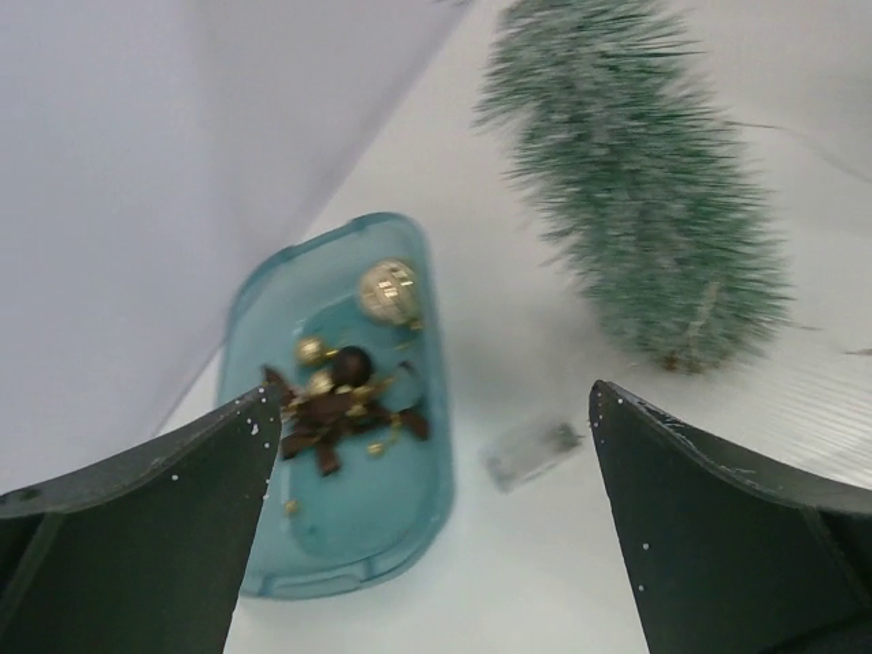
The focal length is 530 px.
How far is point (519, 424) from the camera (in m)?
0.49
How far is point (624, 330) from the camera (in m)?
0.39
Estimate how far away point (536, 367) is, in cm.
50.6
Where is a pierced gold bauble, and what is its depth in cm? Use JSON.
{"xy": [388, 285], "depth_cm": 53.9}
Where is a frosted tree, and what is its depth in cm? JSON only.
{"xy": [631, 164], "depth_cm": 25.3}
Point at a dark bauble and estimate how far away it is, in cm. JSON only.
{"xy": [352, 364], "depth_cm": 55.1}
